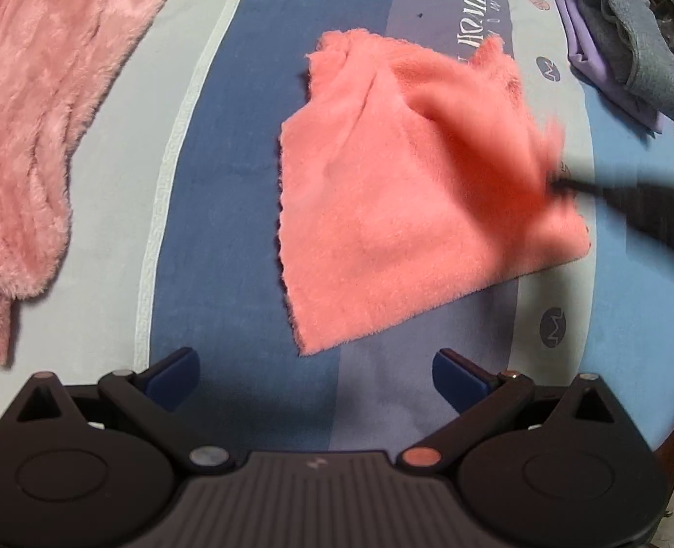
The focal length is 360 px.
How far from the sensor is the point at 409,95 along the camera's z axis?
21.6 centimetres

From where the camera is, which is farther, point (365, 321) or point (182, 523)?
point (365, 321)

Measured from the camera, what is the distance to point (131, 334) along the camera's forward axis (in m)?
0.203

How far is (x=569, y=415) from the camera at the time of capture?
0.221 feet

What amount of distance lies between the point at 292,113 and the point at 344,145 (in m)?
0.041

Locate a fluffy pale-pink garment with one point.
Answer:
(24, 110)

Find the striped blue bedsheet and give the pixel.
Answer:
(214,217)

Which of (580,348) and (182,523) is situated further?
(580,348)

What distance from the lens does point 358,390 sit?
0.224m

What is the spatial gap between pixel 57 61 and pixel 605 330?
1.638 ft

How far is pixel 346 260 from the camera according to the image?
0.216 m

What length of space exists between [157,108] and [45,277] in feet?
0.455

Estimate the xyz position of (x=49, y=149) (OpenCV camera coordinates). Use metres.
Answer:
(-0.197, -0.085, 0.182)

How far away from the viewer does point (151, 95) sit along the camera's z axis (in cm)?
20.4

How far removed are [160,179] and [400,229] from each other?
153mm

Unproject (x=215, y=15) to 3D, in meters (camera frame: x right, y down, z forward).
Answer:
(-0.088, -0.190, 0.208)

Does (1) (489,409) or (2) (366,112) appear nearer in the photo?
(1) (489,409)

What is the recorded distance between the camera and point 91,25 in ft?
0.608

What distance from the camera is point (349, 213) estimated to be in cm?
21.3

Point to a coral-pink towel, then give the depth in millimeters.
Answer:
(380, 217), 211 millimeters
